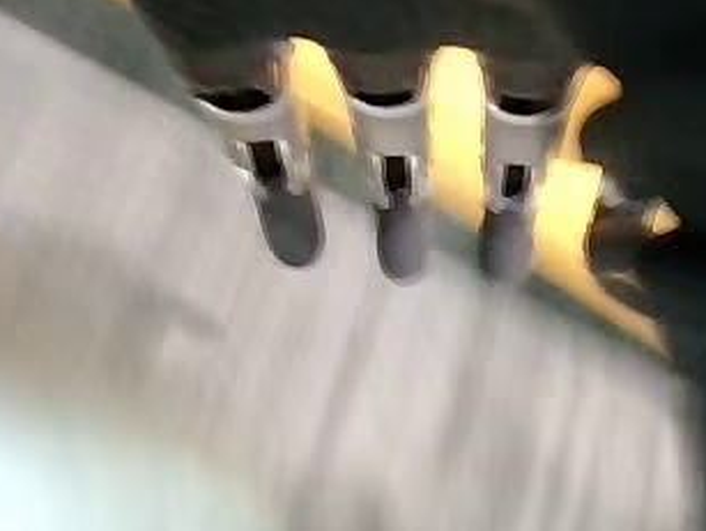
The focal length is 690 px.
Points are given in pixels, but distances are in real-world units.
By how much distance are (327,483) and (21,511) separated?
1.607ft

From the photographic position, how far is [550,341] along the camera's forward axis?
2.353ft

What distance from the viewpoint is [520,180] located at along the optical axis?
135mm

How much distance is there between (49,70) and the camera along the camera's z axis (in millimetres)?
628

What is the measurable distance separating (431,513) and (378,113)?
52.7 centimetres

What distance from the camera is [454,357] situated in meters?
0.673

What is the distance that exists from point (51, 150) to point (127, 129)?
59 millimetres

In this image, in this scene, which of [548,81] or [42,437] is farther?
[42,437]

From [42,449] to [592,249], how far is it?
0.351 ft

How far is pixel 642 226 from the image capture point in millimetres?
115

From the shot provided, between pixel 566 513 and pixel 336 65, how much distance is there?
0.630 meters

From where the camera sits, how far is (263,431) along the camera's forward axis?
0.588 m

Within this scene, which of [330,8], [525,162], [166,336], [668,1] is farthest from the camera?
[166,336]

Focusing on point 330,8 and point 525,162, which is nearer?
point 330,8

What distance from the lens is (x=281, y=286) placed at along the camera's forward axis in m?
0.637

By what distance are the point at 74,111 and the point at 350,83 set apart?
0.527 m

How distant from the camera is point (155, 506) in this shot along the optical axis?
0.145 metres

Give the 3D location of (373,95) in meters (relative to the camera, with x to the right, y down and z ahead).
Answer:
(0.005, -0.034, 0.150)

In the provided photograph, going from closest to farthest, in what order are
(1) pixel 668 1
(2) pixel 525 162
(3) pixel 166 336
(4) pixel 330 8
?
(1) pixel 668 1
(4) pixel 330 8
(2) pixel 525 162
(3) pixel 166 336

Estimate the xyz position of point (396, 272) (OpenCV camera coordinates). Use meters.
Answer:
(0.013, 0.002, 0.200)

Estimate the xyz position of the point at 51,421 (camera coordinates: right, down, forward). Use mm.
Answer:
(-56, 30, 139)

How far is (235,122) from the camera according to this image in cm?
15.5

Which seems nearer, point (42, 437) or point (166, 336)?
point (42, 437)
